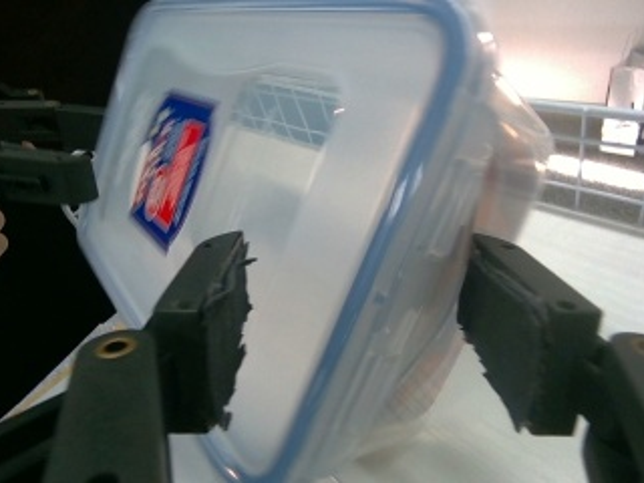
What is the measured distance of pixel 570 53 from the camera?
1.41m

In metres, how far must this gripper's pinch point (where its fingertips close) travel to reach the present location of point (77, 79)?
1.21

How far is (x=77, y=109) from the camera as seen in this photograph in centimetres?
23.6

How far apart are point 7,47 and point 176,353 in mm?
1182

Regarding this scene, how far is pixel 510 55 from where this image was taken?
1505mm

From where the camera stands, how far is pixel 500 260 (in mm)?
105

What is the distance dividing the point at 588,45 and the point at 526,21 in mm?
206

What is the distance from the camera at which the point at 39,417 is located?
6.6 centimetres

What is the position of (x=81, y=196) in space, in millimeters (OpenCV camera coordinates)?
(-113, -21, 202)

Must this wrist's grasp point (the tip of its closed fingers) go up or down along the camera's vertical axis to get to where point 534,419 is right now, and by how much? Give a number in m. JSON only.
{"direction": "down", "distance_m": 0.027}

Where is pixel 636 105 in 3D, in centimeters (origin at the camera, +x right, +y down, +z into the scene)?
(93.5, -40.4, 129.9)

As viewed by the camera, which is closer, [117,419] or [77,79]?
[117,419]

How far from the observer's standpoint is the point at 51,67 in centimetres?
102.1

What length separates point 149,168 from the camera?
222mm

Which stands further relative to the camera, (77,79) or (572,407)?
(77,79)

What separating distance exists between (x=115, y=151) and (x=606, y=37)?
1580mm

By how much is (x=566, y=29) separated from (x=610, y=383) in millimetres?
1644

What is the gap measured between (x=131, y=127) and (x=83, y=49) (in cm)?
102.7

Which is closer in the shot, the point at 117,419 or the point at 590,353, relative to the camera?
the point at 117,419

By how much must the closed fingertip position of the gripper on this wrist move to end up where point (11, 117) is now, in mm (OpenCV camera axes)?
(-172, -72, 115)

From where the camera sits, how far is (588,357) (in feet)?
0.26

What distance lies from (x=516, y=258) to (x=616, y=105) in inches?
61.35

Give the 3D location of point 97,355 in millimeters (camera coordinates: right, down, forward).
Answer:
(-38, 19, 72)

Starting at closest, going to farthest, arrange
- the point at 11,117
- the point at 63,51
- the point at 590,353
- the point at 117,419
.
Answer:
1. the point at 117,419
2. the point at 590,353
3. the point at 11,117
4. the point at 63,51

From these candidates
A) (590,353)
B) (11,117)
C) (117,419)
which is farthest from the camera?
(11,117)

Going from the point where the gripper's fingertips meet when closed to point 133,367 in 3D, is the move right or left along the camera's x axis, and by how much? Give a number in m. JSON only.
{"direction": "left", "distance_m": 0.037}

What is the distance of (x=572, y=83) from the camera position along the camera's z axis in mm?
1456
